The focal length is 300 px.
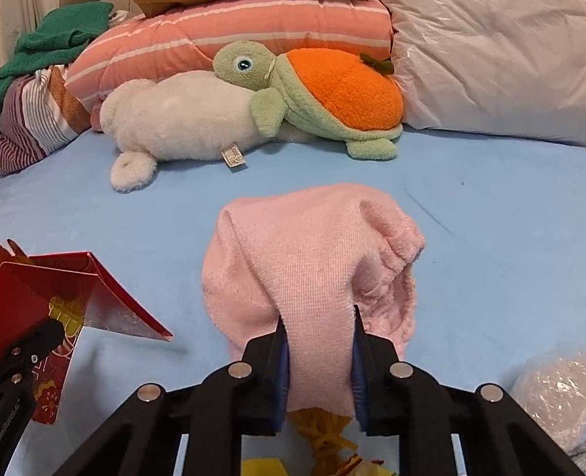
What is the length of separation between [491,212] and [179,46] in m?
0.466

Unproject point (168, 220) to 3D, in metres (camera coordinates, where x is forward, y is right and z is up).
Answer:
(0.287, -0.127, 0.018)

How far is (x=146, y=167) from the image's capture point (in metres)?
0.334

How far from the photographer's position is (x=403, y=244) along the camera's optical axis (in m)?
0.126

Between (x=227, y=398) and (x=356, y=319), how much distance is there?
0.196 feet

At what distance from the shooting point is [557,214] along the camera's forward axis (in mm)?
237

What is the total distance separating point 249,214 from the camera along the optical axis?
13.9 centimetres

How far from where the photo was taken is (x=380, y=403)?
0.067 m

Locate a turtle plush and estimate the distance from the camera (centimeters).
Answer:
[319, 92], 29.7 centimeters

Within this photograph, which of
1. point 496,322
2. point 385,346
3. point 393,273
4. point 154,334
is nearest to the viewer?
point 385,346

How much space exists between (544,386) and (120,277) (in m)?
0.325

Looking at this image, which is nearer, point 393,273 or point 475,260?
point 393,273

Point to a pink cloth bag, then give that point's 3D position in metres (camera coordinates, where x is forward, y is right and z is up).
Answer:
[299,267], at (0.115, 0.002, -0.011)

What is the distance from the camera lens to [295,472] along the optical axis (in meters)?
0.131

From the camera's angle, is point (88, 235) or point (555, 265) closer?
point (555, 265)

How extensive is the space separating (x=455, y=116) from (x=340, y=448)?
1.260ft

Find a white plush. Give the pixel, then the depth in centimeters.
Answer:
[173,121], 31.0 centimeters

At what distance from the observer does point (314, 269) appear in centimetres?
11.3

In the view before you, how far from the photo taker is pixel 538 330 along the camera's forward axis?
16.3 cm

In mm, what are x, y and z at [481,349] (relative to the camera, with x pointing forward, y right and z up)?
(165, 128, -77)
